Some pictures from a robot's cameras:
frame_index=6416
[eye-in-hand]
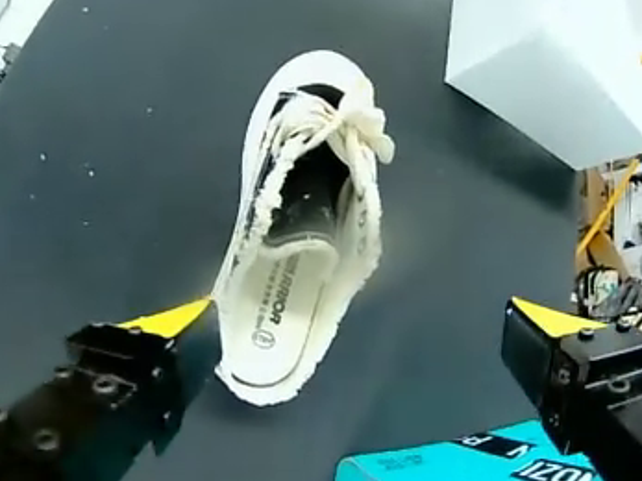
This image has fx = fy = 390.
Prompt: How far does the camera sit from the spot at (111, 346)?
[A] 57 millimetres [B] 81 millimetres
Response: [B] 81 millimetres

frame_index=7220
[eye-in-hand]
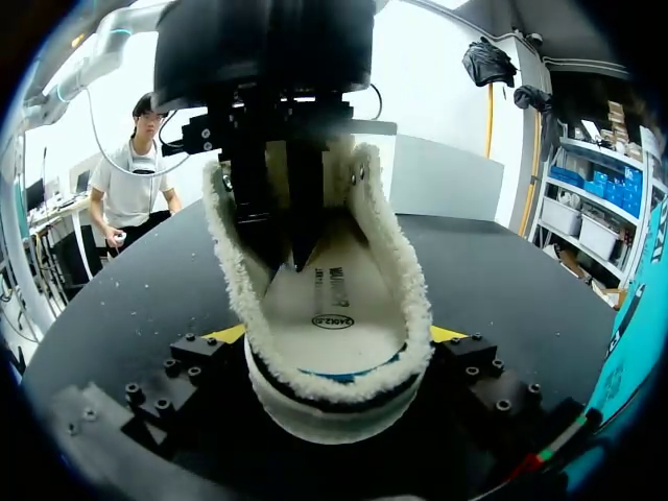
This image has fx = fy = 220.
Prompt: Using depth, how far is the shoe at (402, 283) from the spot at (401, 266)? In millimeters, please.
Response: 8 millimetres

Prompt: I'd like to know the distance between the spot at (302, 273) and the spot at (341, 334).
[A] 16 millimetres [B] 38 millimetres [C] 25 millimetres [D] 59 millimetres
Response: [D] 59 millimetres

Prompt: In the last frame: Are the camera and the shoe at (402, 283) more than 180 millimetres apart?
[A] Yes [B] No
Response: [B] No

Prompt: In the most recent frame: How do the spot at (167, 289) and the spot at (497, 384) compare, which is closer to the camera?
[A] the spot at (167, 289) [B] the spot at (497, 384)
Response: [B] the spot at (497, 384)

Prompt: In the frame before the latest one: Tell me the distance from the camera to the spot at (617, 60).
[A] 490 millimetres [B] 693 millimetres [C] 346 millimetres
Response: [C] 346 millimetres

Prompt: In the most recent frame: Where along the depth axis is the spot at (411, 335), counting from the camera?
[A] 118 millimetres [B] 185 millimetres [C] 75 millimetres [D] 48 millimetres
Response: [C] 75 millimetres

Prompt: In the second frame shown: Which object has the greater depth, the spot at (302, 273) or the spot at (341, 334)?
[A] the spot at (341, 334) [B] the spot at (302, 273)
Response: [B] the spot at (302, 273)

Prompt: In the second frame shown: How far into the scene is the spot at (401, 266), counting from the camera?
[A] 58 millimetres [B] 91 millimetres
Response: [B] 91 millimetres

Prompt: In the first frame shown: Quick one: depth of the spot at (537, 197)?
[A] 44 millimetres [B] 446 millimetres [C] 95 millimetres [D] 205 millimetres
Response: [B] 446 millimetres

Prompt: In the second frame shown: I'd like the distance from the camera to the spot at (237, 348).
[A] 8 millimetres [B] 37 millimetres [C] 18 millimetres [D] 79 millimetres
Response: [D] 79 millimetres

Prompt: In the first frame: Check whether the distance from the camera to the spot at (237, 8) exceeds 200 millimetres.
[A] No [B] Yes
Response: [B] Yes

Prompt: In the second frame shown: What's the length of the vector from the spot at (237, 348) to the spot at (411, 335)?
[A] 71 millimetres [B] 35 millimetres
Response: [A] 71 millimetres

